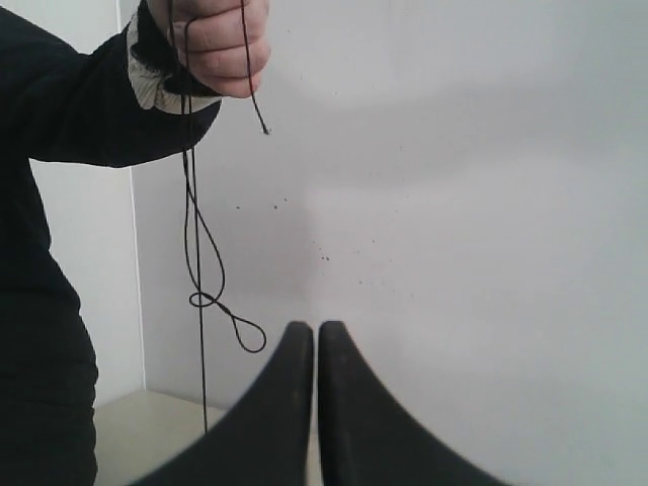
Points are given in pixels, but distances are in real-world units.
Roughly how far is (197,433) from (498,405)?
0.527 meters

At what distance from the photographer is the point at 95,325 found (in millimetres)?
1012

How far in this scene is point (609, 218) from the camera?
0.626 metres

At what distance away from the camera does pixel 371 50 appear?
0.768m

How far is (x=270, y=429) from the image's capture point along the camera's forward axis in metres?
0.072

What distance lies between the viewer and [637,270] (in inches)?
24.18

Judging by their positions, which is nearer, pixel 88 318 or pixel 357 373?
pixel 357 373

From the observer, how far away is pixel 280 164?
2.853 ft

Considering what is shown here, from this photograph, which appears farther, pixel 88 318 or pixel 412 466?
pixel 88 318

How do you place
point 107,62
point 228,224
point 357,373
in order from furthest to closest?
point 228,224, point 107,62, point 357,373

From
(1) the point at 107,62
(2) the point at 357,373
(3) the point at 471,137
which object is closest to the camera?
(2) the point at 357,373

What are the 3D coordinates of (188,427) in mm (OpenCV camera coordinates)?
(-250, 381, 938)

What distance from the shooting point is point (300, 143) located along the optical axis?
846mm

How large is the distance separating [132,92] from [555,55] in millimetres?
522

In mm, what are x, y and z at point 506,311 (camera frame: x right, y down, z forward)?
(256, 122, 697)

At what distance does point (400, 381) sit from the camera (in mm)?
788

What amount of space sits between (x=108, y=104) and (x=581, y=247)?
1.874ft

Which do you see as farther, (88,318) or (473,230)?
(88,318)

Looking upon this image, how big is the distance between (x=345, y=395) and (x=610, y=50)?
0.676 m

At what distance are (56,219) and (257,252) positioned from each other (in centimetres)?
38.7

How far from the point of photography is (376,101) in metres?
0.769

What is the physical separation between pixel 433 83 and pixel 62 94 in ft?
1.591

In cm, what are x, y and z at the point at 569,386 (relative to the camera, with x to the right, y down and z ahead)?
(32.5, 21.5, 66.3)
